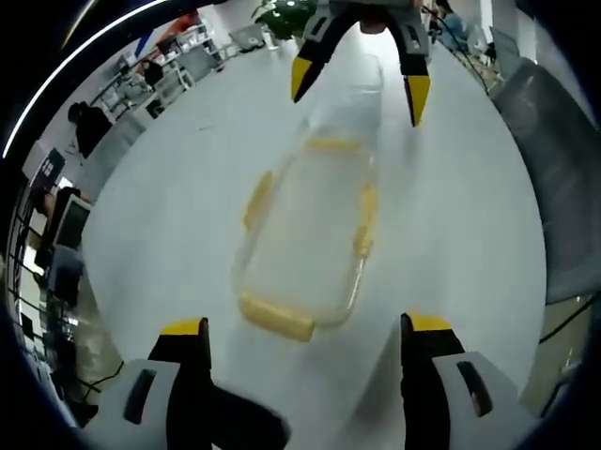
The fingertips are 3 centimeters off the tabletop.
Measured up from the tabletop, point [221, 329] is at 0 centimeters.
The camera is 16 centimeters above the tabletop.
